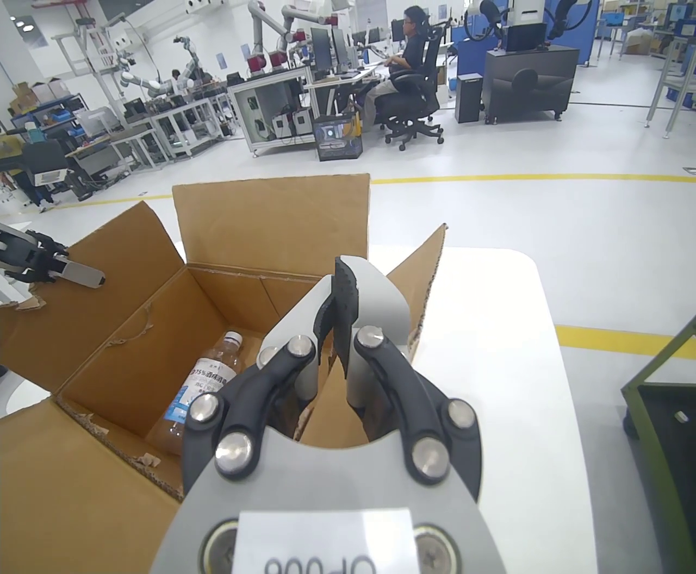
lens-to-spot at (175, 181) distance = 3.45 meters
farther object (the spot at (147, 311) | the spot at (234, 13)) = the spot at (234, 13)
the spot at (113, 173) depth = 4.23 meters
the spot at (561, 143) distance from viewpoint = 2.13 meters
closer: the spot at (211, 98) or the spot at (491, 70) = the spot at (491, 70)
